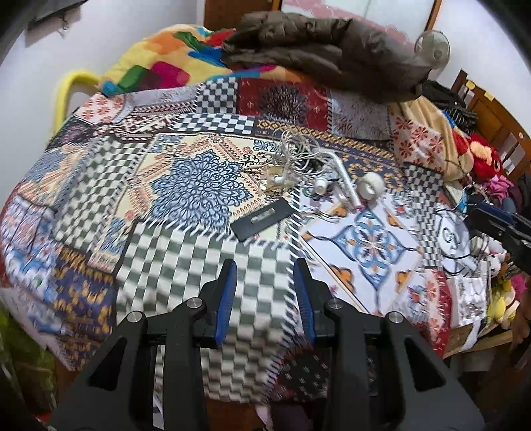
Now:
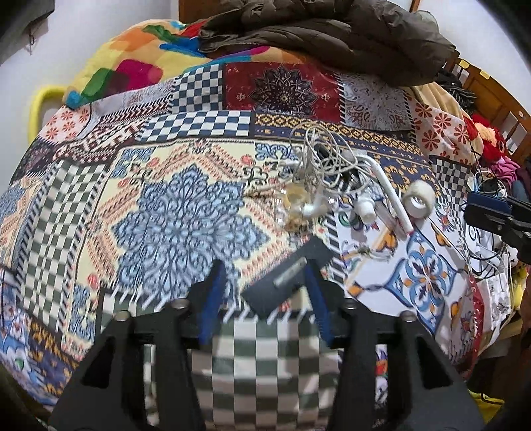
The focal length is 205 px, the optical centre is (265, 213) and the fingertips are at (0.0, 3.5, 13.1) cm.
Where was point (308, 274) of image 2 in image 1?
[274, 220]
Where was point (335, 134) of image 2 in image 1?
[309, 136]
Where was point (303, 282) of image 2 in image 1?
[270, 224]
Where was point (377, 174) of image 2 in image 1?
[336, 165]
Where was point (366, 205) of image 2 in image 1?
[319, 182]
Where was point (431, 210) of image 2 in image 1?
[380, 195]
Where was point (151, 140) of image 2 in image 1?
[181, 130]
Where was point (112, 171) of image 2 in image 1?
[150, 148]
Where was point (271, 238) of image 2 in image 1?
[254, 196]
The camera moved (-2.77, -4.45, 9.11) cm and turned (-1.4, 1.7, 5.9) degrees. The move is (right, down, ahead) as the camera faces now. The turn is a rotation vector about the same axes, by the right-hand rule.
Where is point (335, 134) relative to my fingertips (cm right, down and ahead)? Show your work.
In image 1: (309, 136)
Lens distortion: too large to triangulate
Depth ≈ 23.8 cm
Right of the camera ≈ 9.0 cm
Down from the camera ≈ -10.2 cm
Offset = (right, down, depth) - fingertips = (9.0, -10.2, 23.8) - (0.0, 3.5, 13.1) = (9.0, -13.7, 10.7) cm
Between the fingers? no
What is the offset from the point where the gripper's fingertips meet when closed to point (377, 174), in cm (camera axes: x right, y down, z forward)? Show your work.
In image 1: (336, 165)
Lens distortion: too large to triangulate
Depth ≈ 17.8 cm
Right of the camera ≈ 11.1 cm
Down from the camera ≈ -3.9 cm
Offset = (right, down, depth) - fingertips = (11.1, -3.9, 17.8) - (0.0, 3.5, 13.1) = (11.1, -7.4, 4.7) cm
Between the fingers? no
